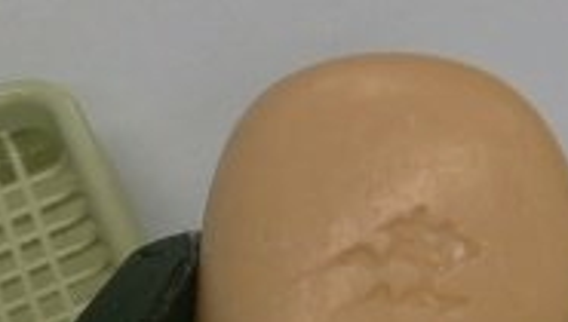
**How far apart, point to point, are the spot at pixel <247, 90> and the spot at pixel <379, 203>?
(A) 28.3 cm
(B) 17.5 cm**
(B)

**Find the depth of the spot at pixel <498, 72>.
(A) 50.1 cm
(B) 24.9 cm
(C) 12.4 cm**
(B)

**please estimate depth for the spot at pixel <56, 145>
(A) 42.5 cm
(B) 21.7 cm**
(B)

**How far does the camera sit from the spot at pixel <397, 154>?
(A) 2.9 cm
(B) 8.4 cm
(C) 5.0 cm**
(B)

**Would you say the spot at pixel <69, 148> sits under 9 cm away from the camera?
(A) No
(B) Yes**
(A)

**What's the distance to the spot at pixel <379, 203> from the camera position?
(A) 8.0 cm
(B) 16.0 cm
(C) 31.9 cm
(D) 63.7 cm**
(A)

